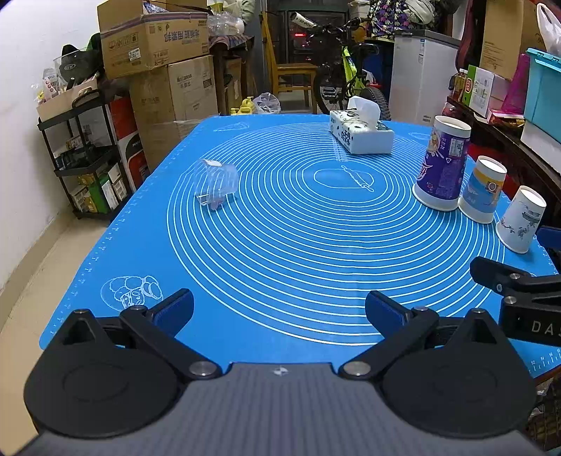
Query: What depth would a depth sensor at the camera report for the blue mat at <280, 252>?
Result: Approximately 285mm.
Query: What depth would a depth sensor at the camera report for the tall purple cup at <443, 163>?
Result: Approximately 298mm.
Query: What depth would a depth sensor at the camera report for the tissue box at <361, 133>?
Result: Approximately 437mm.
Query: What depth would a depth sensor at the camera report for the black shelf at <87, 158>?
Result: Approximately 834mm.
